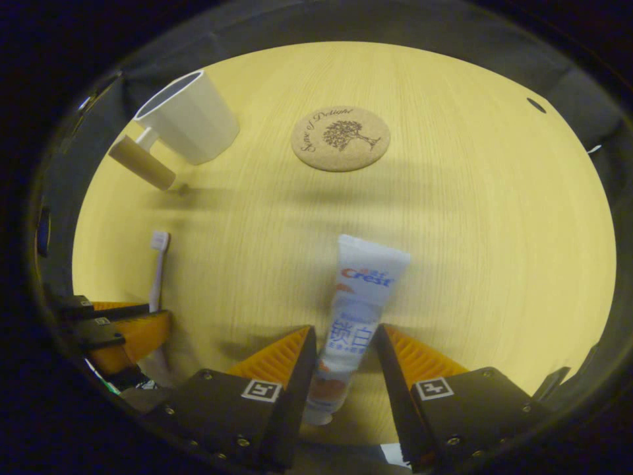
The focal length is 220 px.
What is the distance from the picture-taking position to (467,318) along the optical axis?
12.4 centimetres

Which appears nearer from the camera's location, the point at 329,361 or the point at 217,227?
the point at 329,361

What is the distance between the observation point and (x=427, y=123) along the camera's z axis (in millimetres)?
168

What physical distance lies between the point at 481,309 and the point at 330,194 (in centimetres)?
16.5

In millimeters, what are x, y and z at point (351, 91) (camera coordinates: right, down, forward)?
(33, -198, 193)

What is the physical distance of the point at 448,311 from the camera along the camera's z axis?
0.421 ft

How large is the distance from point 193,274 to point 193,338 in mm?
70

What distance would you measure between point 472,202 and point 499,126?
15.7 cm

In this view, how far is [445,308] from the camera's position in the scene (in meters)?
0.129

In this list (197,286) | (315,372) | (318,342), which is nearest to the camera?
(315,372)

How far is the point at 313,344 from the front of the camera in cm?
12.8

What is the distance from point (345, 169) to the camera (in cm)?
16.6

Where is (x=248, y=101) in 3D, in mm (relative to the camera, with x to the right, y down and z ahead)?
(-97, -200, 212)

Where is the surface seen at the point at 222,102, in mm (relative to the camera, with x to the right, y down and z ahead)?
(-98, -147, 150)

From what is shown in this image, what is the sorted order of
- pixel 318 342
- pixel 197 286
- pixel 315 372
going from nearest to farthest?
1. pixel 315 372
2. pixel 318 342
3. pixel 197 286

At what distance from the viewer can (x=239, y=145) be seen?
7.52 inches

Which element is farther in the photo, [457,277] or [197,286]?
[197,286]

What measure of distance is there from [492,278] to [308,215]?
0.164 meters

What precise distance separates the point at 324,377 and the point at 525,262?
20.5 centimetres

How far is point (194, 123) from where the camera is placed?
13.6 cm

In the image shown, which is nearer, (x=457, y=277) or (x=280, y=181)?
(x=457, y=277)

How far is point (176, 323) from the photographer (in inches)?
6.22

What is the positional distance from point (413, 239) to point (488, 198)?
9.2cm
